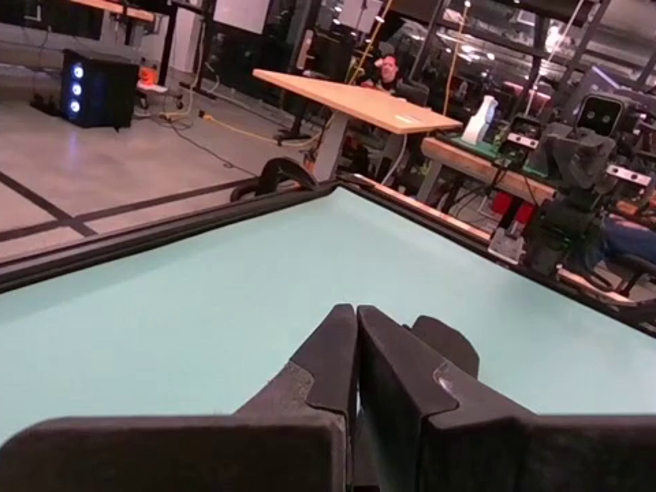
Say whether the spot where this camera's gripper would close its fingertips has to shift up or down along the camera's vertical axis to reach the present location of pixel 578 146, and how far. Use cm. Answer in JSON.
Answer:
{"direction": "up", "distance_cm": 13.5}

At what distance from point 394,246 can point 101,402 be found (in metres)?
0.491

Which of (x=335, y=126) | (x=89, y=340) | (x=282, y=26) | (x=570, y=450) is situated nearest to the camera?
(x=570, y=450)

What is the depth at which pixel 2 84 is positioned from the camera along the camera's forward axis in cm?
337.4

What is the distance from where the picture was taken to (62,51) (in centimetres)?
297.1

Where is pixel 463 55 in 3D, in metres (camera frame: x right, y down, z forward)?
(0.985, -1.386, 3.242)

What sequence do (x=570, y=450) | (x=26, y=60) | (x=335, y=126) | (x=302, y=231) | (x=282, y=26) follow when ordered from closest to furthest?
(x=570, y=450) < (x=302, y=231) < (x=335, y=126) < (x=26, y=60) < (x=282, y=26)

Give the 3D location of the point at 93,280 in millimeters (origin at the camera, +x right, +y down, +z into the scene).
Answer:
(-200, 30, 369)

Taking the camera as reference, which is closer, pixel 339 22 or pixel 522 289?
pixel 522 289

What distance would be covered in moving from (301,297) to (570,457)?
1.418 ft

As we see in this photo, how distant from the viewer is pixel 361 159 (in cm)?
284.4

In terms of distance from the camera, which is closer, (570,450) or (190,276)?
(570,450)

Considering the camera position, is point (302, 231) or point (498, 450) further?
point (302, 231)

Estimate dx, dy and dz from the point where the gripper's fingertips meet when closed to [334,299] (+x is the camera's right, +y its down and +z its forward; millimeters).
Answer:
(0, 39, 372)

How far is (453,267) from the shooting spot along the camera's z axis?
690mm

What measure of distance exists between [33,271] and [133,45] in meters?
3.762

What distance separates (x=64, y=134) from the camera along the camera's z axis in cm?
291.0

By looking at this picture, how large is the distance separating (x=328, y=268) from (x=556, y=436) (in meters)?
0.512

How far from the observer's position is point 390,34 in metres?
3.375

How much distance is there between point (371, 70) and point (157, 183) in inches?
69.96

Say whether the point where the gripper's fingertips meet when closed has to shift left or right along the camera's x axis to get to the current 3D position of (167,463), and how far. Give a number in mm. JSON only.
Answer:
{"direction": "left", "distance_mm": 20}

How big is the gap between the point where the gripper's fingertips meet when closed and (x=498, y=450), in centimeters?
7.0

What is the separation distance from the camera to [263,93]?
463.7cm

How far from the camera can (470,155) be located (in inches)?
80.05

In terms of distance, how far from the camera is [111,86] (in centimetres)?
311.3

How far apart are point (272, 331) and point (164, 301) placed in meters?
0.098

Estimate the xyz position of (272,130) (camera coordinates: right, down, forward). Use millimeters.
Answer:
(-552, -1144, 4379)
